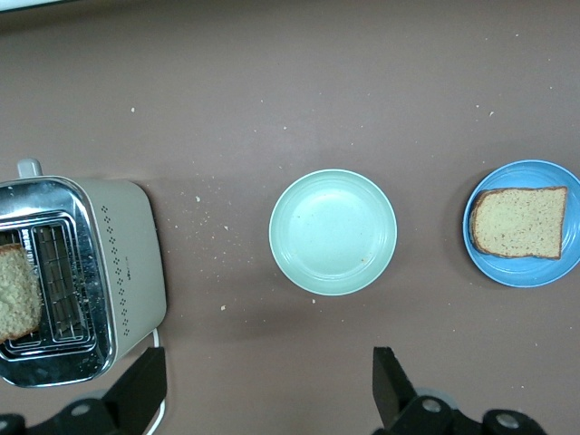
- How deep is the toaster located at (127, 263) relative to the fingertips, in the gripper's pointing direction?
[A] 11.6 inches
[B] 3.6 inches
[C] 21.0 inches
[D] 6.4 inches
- A
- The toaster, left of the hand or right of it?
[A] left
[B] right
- A
